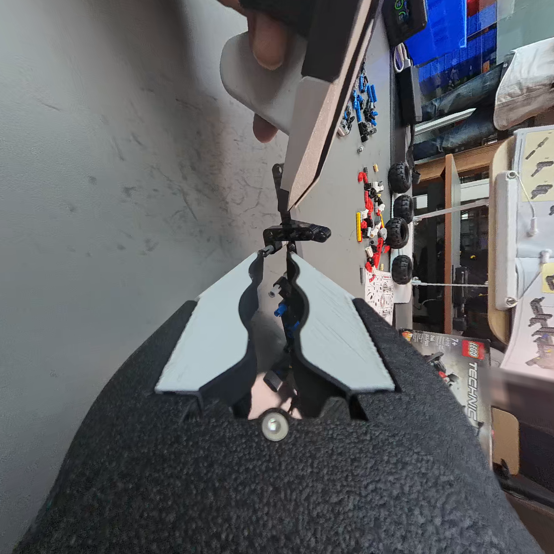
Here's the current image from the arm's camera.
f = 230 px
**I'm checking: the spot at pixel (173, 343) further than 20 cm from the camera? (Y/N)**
N

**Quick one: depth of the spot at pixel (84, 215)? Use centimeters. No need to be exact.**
Looks like 11 cm.

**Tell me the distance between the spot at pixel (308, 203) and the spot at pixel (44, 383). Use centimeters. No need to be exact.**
It's about 23 cm.

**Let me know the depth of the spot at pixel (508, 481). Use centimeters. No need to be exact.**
Its depth is about 48 cm.

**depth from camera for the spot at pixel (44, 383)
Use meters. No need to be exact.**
Approximately 0.10 m.

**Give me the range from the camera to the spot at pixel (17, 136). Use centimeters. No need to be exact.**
The camera is 9 cm from the spot at pixel (17, 136).

